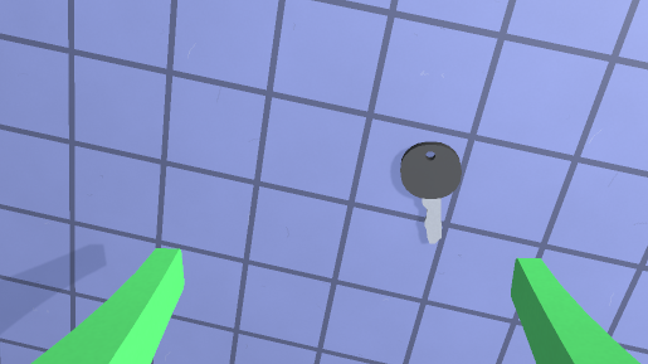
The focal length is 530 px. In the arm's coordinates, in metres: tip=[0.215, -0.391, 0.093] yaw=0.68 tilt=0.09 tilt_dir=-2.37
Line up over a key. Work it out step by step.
Key: at (430, 181)
Where the gripper would land: (378, 93)
Offset right in the image ≈ 0.023 m
Offset up in the image ≈ -0.035 m
Image right, in the arm's axes = (cos(yaw), sin(yaw)) = (cos(0.68), sin(0.68)) = (0.778, 0.629)
Image up, in the arm's axes = (-sin(yaw), cos(yaw)) = (-0.629, 0.778)
Move = offset right · image right + offset up · image up = 0.023 · (0.778, 0.629) + (-0.035) · (-0.629, 0.778) = (0.040, -0.013) m
Goal = tip + move = (0.215, -0.391) + (0.040, -0.013) = (0.255, -0.404) m
Length of the move = √(0.040² + (-0.013)²) = 0.042 m
Lined up before moving (within 0.02 m)? 0.042 ≥ 0.02, so no
